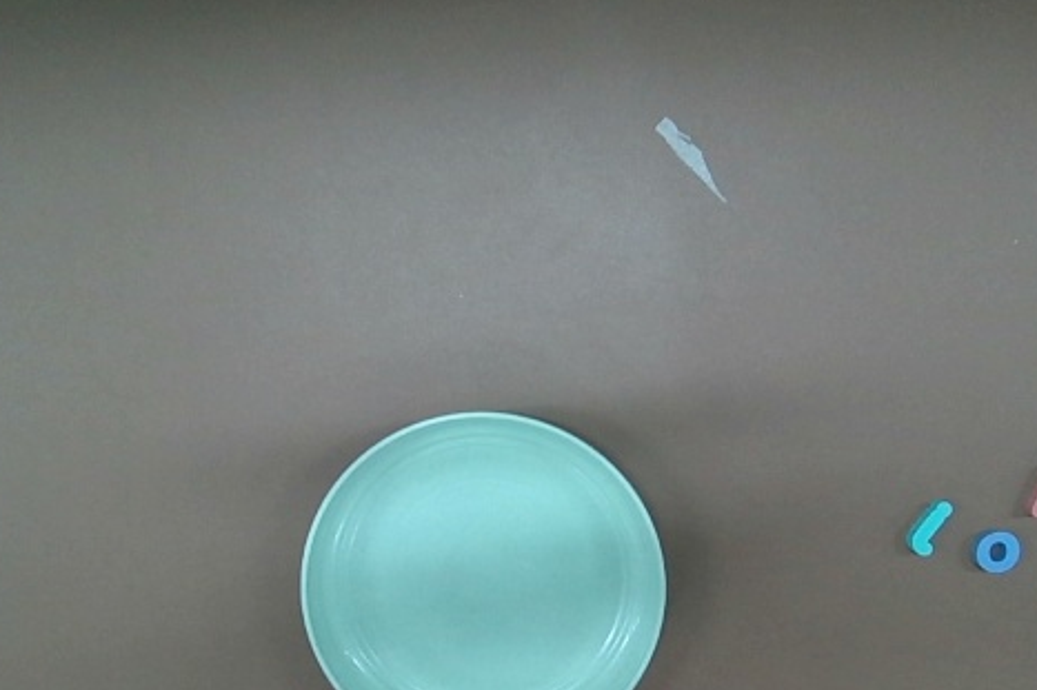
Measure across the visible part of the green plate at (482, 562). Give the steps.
Actual size ≈ 19.7 cm
Opposite edges: (303, 587), (665, 587)
Apparent size = 665 − 303 = 362 px
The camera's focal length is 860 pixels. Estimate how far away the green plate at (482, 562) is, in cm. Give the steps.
Depth = focal length × actual size ÷ apparent size = 860 × 19.7 ÷ 362 = 46.8 cm
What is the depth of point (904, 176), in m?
0.46
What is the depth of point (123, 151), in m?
0.46
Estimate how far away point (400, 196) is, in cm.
45.9
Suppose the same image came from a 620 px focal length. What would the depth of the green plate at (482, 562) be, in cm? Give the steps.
Depth = focal length × actual size ÷ apparent size = 620 × 19.7 ÷ 362 = 33.7 cm
